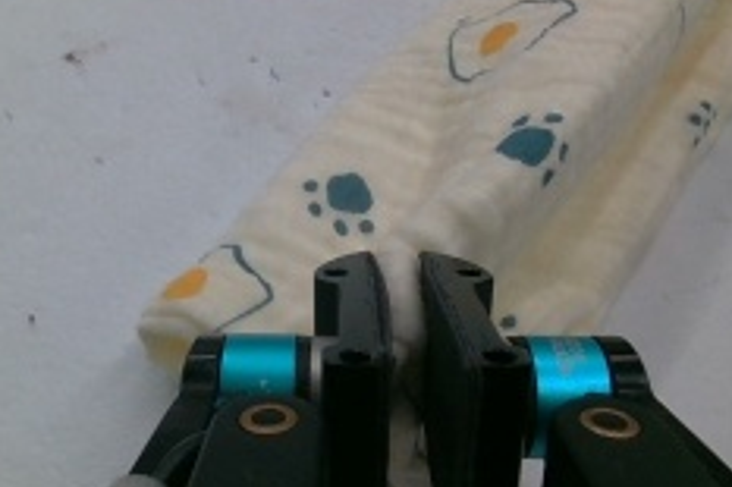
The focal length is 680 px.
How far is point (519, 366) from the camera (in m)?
0.077
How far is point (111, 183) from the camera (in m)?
0.171
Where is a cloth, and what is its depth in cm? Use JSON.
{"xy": [507, 152], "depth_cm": 12.9}
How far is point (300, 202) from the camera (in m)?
0.144
